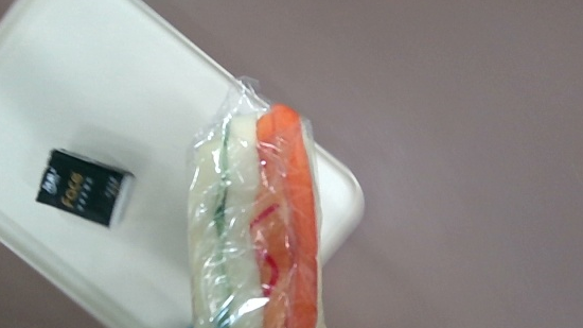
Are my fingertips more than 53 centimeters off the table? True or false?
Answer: False.
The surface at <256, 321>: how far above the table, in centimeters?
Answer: Around 29.3 centimeters.
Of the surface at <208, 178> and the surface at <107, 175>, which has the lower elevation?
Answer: The surface at <107, 175>.
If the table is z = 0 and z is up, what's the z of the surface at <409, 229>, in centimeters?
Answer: Around 0.0 centimeters.
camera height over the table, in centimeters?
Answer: Around 41.0 centimeters.
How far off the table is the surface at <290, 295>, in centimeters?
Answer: Around 28.8 centimeters.
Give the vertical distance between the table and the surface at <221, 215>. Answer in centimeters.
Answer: Around 27.5 centimeters.
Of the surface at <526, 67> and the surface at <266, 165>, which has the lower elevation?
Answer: The surface at <526, 67>.
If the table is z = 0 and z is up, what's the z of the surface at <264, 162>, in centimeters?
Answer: Around 26.8 centimeters.
